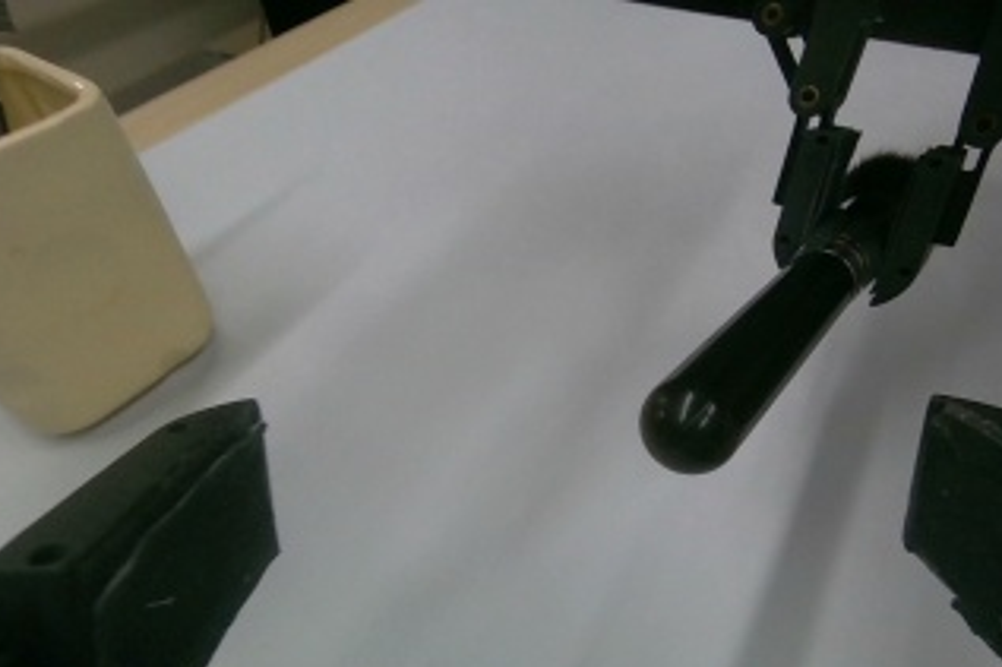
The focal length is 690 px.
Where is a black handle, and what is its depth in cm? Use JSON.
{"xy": [706, 403], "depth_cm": 11.0}
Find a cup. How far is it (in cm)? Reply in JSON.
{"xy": [14, 238], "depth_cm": 20.7}
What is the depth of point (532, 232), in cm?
33.8
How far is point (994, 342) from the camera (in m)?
0.28
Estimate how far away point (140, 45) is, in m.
1.47
